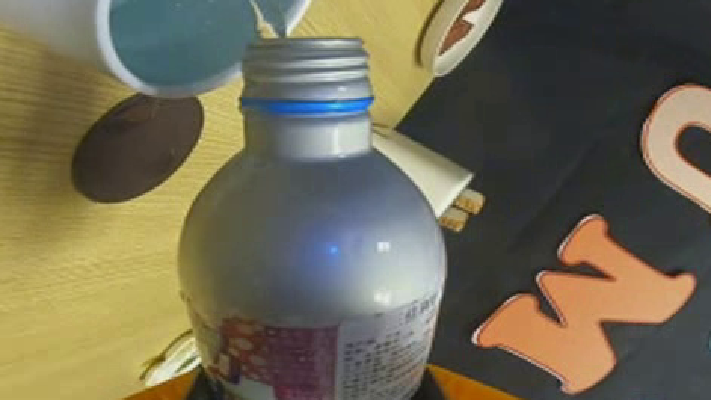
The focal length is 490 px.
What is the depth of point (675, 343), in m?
0.628
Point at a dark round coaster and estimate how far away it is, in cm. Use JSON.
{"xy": [132, 148], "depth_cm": 28.2}
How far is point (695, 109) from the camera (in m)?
0.641
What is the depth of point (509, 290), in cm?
71.2
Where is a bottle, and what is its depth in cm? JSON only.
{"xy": [313, 243], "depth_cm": 9.8}
